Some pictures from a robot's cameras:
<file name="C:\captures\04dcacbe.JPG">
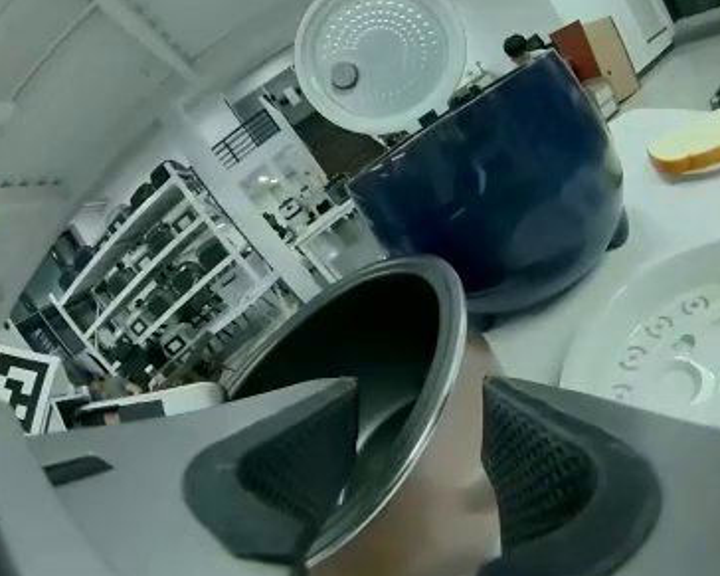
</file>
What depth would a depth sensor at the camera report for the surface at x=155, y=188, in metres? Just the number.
2.46
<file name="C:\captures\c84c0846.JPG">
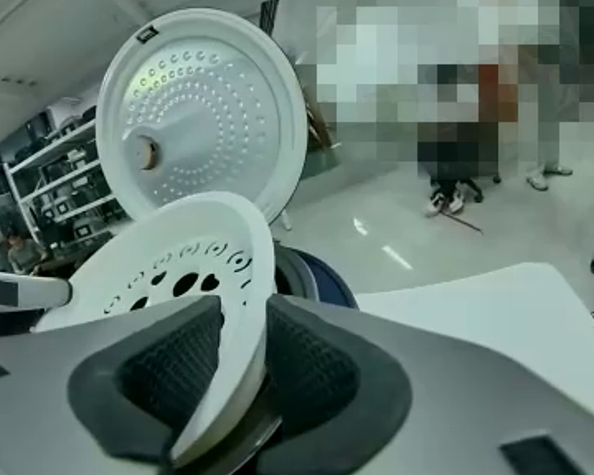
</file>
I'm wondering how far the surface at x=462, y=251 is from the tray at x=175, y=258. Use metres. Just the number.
1.80
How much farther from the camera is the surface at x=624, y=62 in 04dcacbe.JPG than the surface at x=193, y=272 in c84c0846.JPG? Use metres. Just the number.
1.57
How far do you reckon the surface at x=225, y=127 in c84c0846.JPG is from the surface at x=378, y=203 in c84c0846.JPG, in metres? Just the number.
2.41
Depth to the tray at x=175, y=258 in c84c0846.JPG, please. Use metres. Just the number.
0.19
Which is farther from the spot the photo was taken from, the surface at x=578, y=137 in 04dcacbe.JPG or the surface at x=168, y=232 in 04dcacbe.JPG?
surface at x=168, y=232 in 04dcacbe.JPG
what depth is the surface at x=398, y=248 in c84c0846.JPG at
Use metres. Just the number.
1.84
